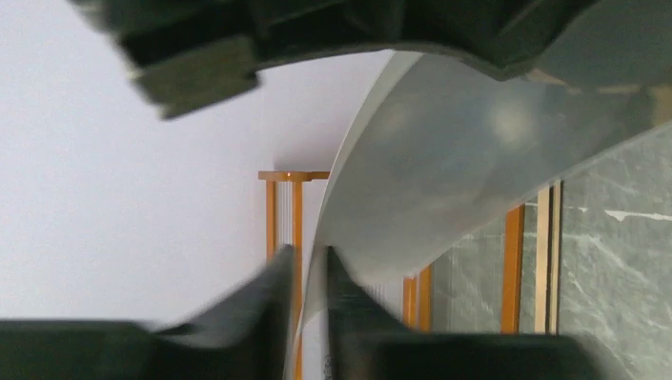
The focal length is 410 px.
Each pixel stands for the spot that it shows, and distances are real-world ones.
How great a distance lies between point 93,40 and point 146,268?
10.93 inches

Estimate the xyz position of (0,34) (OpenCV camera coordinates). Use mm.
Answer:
(-360, -167, 433)

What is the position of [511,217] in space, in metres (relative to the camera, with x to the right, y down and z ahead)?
(0.232, 0.037, 0.550)

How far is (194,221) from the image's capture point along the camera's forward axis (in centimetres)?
52.8

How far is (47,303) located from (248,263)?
24.1 cm

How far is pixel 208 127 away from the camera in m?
0.527

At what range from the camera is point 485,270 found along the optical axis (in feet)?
1.964

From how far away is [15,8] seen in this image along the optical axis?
0.437 meters

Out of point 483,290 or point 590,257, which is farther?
point 483,290

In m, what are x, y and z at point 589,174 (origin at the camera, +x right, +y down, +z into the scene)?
(0.287, -0.017, 0.470)

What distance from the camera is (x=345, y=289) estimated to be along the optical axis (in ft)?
0.324

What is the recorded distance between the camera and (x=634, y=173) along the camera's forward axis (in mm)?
430

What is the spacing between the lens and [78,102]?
0.467 meters

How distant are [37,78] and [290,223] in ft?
1.113

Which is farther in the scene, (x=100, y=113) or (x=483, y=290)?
(x=483, y=290)

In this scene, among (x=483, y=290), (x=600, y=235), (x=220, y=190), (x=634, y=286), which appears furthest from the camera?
(x=483, y=290)

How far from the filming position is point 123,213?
19.46 inches

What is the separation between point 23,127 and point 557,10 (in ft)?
1.743

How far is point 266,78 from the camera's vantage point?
55.8cm

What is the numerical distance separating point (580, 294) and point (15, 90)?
0.678 m

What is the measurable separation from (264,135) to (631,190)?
43.3cm

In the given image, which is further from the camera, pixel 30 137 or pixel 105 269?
pixel 105 269

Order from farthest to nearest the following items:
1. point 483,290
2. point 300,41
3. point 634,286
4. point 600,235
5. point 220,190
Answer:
1. point 483,290
2. point 220,190
3. point 600,235
4. point 634,286
5. point 300,41
